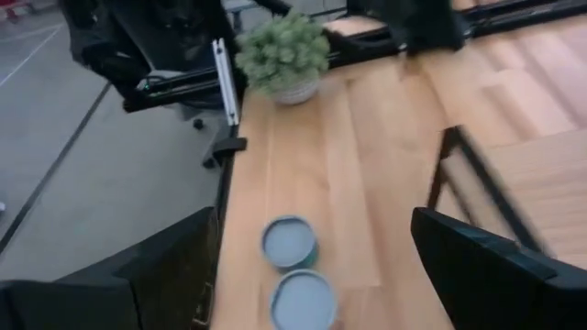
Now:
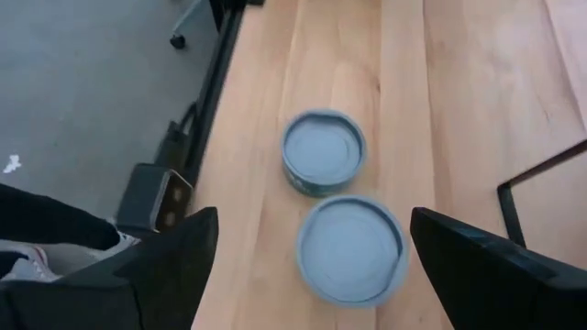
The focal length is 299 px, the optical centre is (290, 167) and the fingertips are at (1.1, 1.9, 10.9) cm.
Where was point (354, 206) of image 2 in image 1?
[305, 277]
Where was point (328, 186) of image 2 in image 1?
[295, 266]
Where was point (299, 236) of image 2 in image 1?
[270, 303]
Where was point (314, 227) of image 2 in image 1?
[280, 296]
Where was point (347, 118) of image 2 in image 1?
[299, 218]
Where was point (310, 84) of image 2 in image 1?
[281, 196]
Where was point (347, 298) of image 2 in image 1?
out of view
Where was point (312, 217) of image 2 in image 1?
[277, 289]
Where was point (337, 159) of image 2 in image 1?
[298, 246]
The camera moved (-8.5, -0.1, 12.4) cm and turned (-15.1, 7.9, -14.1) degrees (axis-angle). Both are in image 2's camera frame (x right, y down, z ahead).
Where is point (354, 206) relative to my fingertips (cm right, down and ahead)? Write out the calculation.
In image 1: (305, 277)
Lens distortion: small
Corrected for the turn = (305, 277) rotated by (15.1, -7.9, 14.1) degrees = (248, 190)
Parallax in x = 248 - 354 = -106 px
Pixels from centre = 248 - 290 = -42 px
Depth = (focal length · move right - pixels from centre · move ahead) / parallax = (299 · (-8.5) - (-42) · 12.4) / (-106) = (-2541.5 - (-520.8)) / (-106) = -2020.7 / (-106) = 19.1 cm
Right of the camera = (x - centre x) · depth / focal length = (354 - 290) · 19.1 / 299 = 4.1 cm
Down from the camera = (y - centre y) · depth / focal length = (206 - 167) · 19.1 / 299 = 2.5 cm
From the fingertips = (right, down, depth) - fingertips = (4.1, 2.5, 19.1) - (1.1, 1.9, 10.9) = (3.0, 0.6, 8.2) cm
Between the fingers? no
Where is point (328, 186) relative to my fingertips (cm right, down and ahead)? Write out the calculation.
In image 1: (295, 266)
Lens distortion: small
Corrected for the turn = (295, 266) rotated by (15.1, -7.9, 14.1) degrees = (241, 178)
Parallax in x = 241 - 328 = -87 px
Pixels from centre = 241 - 290 = -49 px
Depth = (focal length · move right - pixels from centre · move ahead) / parallax = (299 · (-8.5) - (-49) · 12.4) / (-87) = (-2541.5 - (-607.6)) / (-87) = -1933.9 / (-87) = 22.2 cm
Right of the camera = (x - centre x) · depth / focal length = (328 - 290) · 22.2 / 299 = 2.8 cm
Down from the camera = (y - centre y) · depth / focal length = (186 - 167) · 22.2 / 299 = 1.4 cm
From the fingertips = (right, down, depth) - fingertips = (2.8, 1.4, 22.2) - (1.1, 1.9, 10.9) = (1.7, -0.5, 11.3) cm
Between the fingers? no
